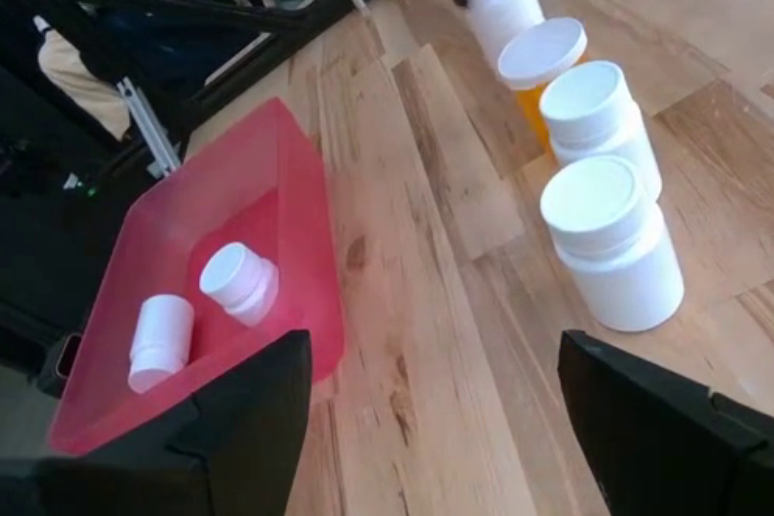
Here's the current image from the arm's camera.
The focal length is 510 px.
the small white bottle at pixel column 601, row 215 grip opening: 37 mm.
distance camera to the pill bottle at pixel column 547, row 49: 253 mm.
the small white bottle at pixel column 601, row 215 observed depth: 172 mm.
est. distance the pill bottle at pixel column 547, row 49 to the small white bottle at pixel column 601, row 215: 122 mm.
